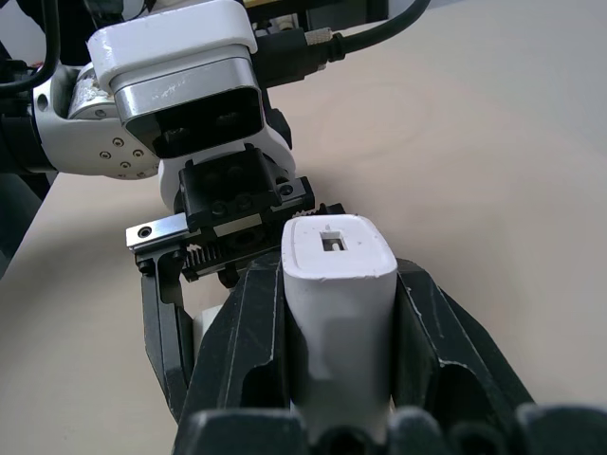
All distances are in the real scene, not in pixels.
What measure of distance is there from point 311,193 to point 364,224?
6.3 centimetres

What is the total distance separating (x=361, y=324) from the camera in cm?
6.9

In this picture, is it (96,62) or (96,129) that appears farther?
(96,129)

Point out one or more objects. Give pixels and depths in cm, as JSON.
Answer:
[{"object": "white charger", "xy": [336, 283], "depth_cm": 6.6}]

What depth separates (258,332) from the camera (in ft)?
0.205

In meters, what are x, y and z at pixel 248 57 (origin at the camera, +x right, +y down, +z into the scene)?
(-0.014, -0.047, 0.103)

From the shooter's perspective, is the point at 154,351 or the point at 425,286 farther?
the point at 154,351

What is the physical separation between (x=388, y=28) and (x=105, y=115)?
14.7 cm

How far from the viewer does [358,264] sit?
0.229 feet

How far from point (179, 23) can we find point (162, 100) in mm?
21

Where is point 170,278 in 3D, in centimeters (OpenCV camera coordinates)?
(-4.9, 2.0, 14.3)

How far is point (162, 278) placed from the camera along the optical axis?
0.457 feet

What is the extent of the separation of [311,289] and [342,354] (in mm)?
15

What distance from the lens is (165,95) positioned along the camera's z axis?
97 mm

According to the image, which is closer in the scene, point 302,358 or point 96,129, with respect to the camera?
point 302,358

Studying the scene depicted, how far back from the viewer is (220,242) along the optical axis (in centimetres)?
15.0

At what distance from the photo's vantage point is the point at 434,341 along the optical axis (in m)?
0.061

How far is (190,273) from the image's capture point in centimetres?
14.9
